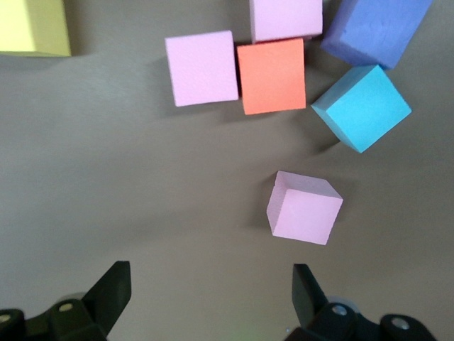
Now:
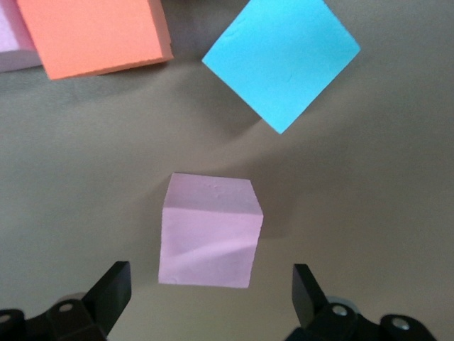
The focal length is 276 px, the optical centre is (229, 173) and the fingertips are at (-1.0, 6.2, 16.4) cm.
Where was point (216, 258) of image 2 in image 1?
[310, 223]
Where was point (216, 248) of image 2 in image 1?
[311, 216]
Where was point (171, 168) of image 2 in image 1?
[277, 167]
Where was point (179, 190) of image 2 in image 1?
[288, 180]
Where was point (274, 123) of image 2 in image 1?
[358, 147]
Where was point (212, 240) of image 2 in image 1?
[310, 211]
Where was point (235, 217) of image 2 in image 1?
[327, 199]
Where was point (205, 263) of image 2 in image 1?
[302, 226]
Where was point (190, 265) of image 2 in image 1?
[294, 225]
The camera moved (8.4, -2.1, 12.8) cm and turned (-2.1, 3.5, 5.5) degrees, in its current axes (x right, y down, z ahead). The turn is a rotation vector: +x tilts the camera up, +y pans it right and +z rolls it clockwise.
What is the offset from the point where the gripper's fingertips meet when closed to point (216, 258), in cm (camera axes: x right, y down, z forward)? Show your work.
Match in image 1: (310, 223)
Lens distortion: small
With the camera's turn undone = (310, 223) rotated by (2.1, -3.5, -5.5) degrees = (295, 205)
Disparity in x = 295 − 216 = 79 px
Pixels from centre = 295 − 229 = 66 px
Depth = (focal length × move right − pixels from centre × move ahead) / disparity = (276 × 8.4 − 66 × 12.8) / 79 = (2318.4 − 844.8) / 79 = 1473.6 / 79 = 18.7 cm
Right of the camera = (x − centre x) × depth / focal length = (216 − 229) × 18.7 / 276 = -0.9 cm
Down from the camera = (y − centre y) × depth / focal length = (258 − 173) × 18.7 / 276 = 5.8 cm
From the fingertips = (right, down, depth) − fingertips = (-0.9, 5.8, 18.7) − (-1.0, 6.2, 16.4) = (0.1, -0.4, 2.3) cm
If I closed now, would that point be between the fingertips? no
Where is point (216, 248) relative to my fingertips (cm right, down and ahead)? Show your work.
Match in image 1: (311, 216)
Lens distortion: small
With the camera's turn undone = (311, 216) rotated by (2.1, -3.5, -5.5) degrees = (296, 198)
Disparity in x = 296 − 216 = 80 px
Pixels from centre = 296 − 229 = 67 px
Depth = (focal length × move right − pixels from centre × move ahead) / disparity = (276 × 8.4 − 67 × 12.8) / 80 = (2318.4 − 857.6) / 80 = 1460.8 / 80 = 18.3 cm
Right of the camera = (x − centre x) × depth / focal length = (216 − 229) × 18.3 / 276 = -0.9 cm
Down from the camera = (y − centre y) × depth / focal length = (248 − 173) × 18.3 / 276 = 5.0 cm
From the fingertips = (right, down, depth) − fingertips = (-0.9, 5.0, 18.3) − (-1.0, 6.2, 16.4) = (0.1, -1.2, 1.9) cm
If I closed now, would that point be between the fingertips? no
